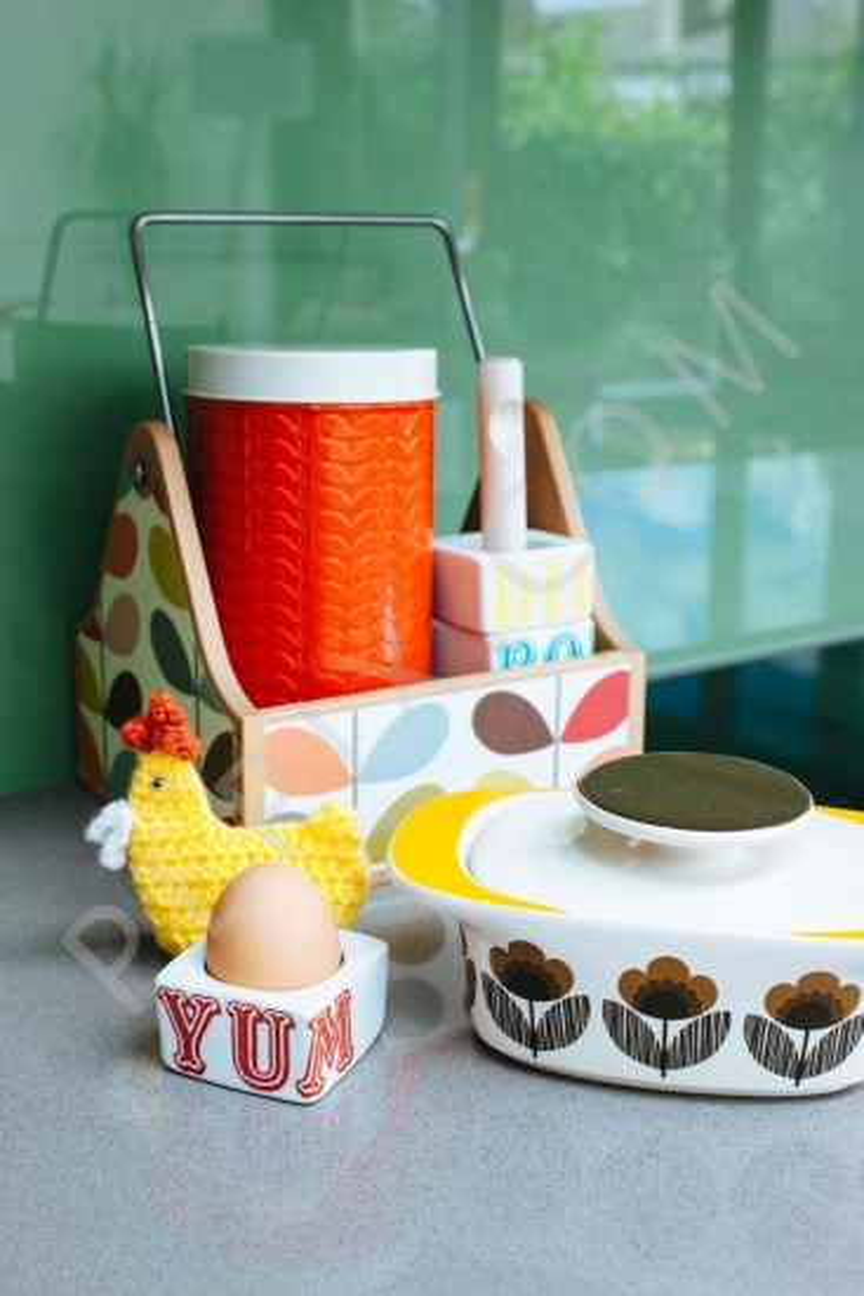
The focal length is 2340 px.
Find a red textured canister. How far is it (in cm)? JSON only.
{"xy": [314, 512], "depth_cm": 99.2}
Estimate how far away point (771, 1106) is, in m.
0.827
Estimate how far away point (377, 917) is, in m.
0.973
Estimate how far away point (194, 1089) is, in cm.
83.3
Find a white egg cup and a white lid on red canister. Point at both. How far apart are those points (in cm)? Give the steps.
White egg cup: pixel (271, 1023), depth ~ 81.5 cm
White lid on red canister: pixel (311, 375), depth ~ 97.4 cm
Offset across the image ~ 24.4 cm
Depth offset = 97.4 - 81.5 = 15.9 cm
Distance = sqrt(offset across the image**2 + depth offset**2) = sqrt(24.4**2 + 15.9**2) = 29.1 cm
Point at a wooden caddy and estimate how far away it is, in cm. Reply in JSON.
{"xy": [330, 731], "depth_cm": 96.9}
